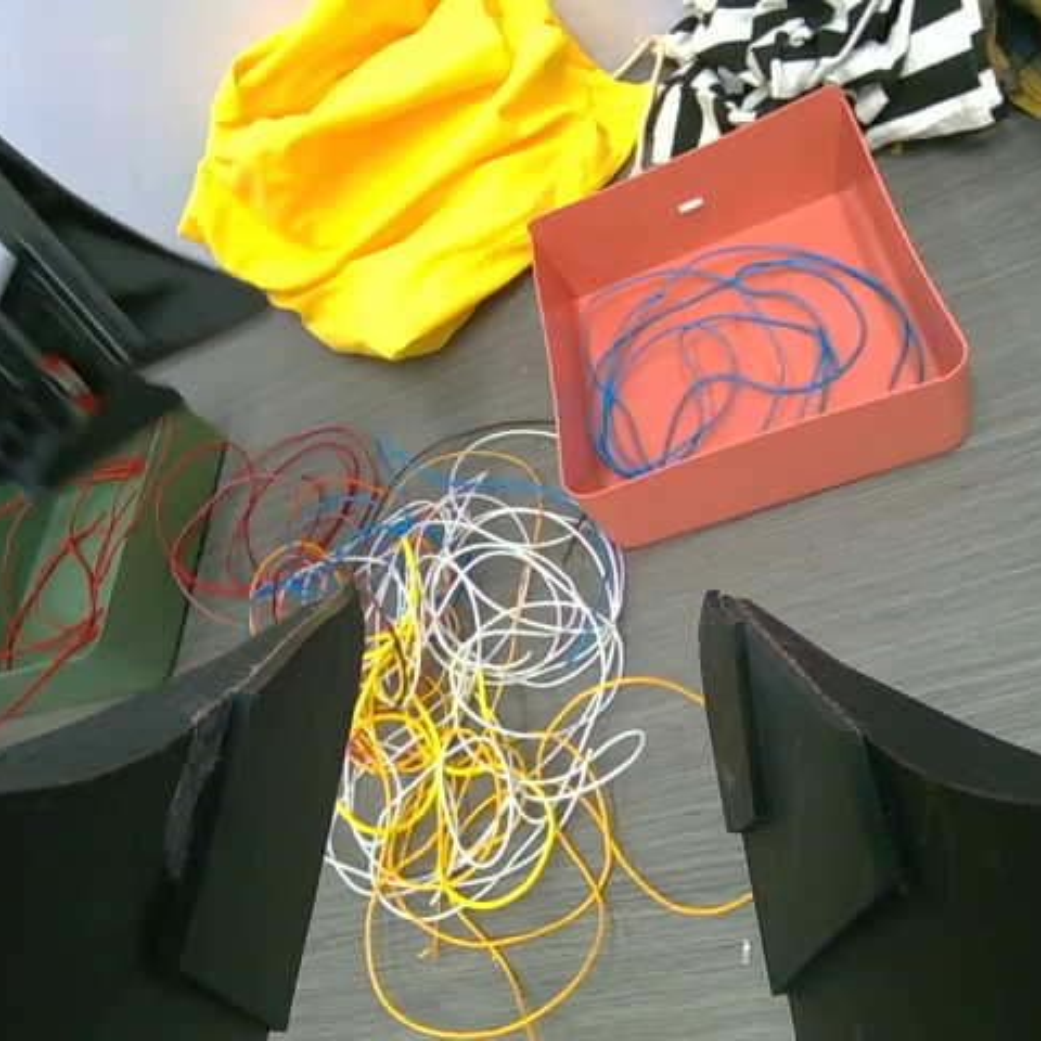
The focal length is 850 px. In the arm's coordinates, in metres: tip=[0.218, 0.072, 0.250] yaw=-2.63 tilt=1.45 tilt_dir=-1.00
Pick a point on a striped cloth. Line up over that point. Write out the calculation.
Striped cloth: pixel (907, 59)
Spot straight below the gripper: (812, 857)
Gap right in the image ≈ 0.123 m
Gap up in the image ≈ 0.378 m
Image right, in the arm's axes = (cos(yaw), sin(yaw)) = (cos(-2.63), sin(-2.63)) = (-0.872, -0.490)
Image up, in the arm's axes = (-sin(yaw), cos(yaw)) = (0.490, -0.872)
Move = gap right × image right + gap up × image up = 0.123 × (-0.872, -0.490) + 0.378 × (0.490, -0.872) = (0.078, -0.390) m
New position = tip + move = (0.218, 0.072) + (0.078, -0.390) = (0.296, -0.318) m
Length of the move = √(0.078² + (-0.390)²) = 0.398 m
Already lined up (within 0.02 m)? 0.398 ≥ 0.02, so no
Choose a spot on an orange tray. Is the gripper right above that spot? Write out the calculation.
Orange tray: pixel (792, 178)
Spot straight below the gripper: (812, 857)
Gap right in the image ≈ 0.052 m (measured parallel to the ground, though from here the point appears left of the landing spot)
Gap up in the image ≈ 0.355 m
Image right, in the arm's axes = (cos(yaw), sin(yaw)) = (cos(-2.63), sin(-2.63)) = (-0.872, -0.490)
Image up, in the arm's axes = (-sin(yaw), cos(yaw)) = (0.490, -0.872)
Move = gap right × image right + gap up × image up = 0.052 × (-0.872, -0.490) + 0.355 × (0.490, -0.872) = (0.129, -0.335) m
New position = tip + move = (0.218, 0.072) + (0.129, -0.335) = (0.347, -0.263) m
Length of the move = √(0.129² + (-0.335)²) = 0.359 m
Lined up (within 0.02 m)? 0.359 ≥ 0.02, so no
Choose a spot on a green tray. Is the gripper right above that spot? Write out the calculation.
Green tray: pixel (133, 651)
Spot straight below the gripper: (812, 857)
Gap right in the image ≈ -0.376 m
Gap up in the image ≈ 0.140 m
Image right, in the arm's axes = (cos(yaw), sin(yaw)) = (cos(-2.63), sin(-2.63)) = (-0.872, -0.490)
Image up, in the arm's axes = (-sin(yaw), cos(yaw)) = (0.490, -0.872)
Move = gap right × image right + gap up × image up = -0.376 × (-0.872, -0.490) + 0.140 × (0.490, -0.872) = (0.396, 0.062) m
New position = tip + move = (0.218, 0.072) + (0.396, 0.062) = (0.614, 0.134) m
Length of the move = √(0.396² + 0.062²) = 0.401 m
Lined up (within 0.02 m)? 0.401 ≥ 0.02, so no
